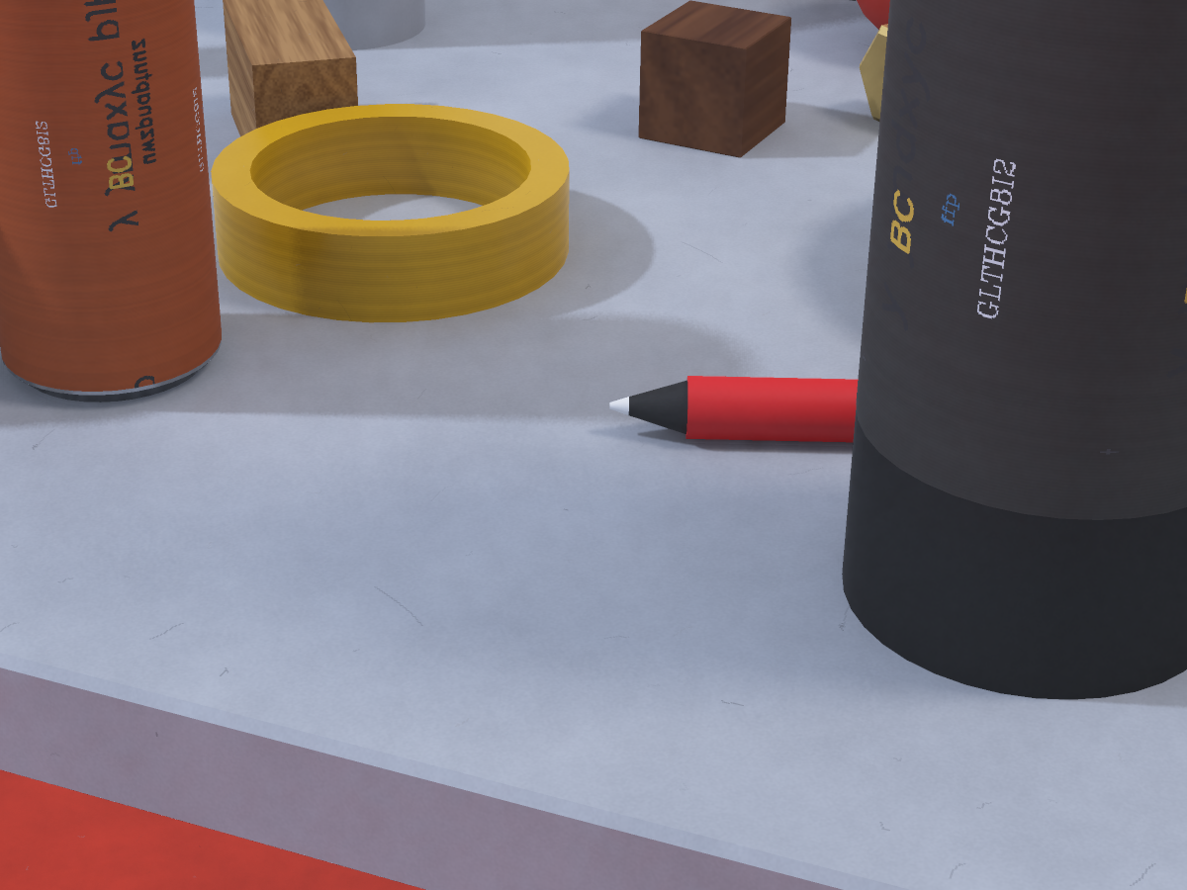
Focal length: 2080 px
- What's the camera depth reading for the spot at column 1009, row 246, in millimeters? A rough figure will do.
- Estimated at 354 mm.
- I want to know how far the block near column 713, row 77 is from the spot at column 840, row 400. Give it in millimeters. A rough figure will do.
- My estimate is 187 mm.
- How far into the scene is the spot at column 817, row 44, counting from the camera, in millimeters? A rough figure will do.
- The spot at column 817, row 44 sits about 733 mm away.
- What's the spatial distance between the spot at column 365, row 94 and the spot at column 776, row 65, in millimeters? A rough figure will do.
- Roughly 137 mm.
